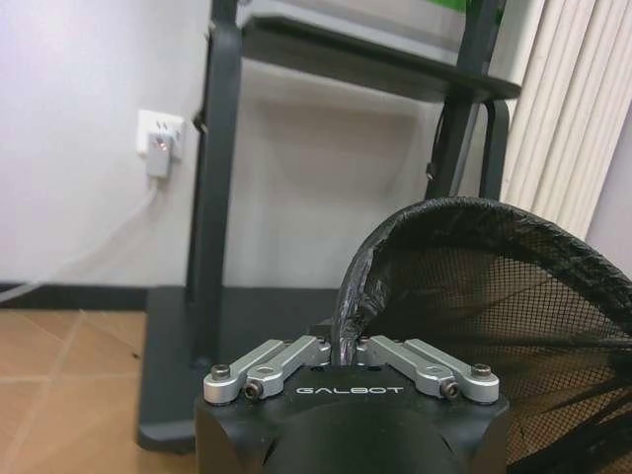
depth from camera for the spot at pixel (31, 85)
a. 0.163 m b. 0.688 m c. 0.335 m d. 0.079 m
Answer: b. 0.688 m
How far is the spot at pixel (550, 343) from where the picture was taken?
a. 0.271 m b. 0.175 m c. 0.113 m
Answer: a. 0.271 m
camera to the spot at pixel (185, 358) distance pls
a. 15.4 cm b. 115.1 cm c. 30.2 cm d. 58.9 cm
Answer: d. 58.9 cm
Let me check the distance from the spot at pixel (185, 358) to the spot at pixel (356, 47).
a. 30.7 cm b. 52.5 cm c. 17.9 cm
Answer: b. 52.5 cm
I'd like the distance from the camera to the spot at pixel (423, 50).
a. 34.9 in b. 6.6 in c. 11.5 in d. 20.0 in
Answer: a. 34.9 in
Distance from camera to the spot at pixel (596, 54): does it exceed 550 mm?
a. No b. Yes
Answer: b. Yes
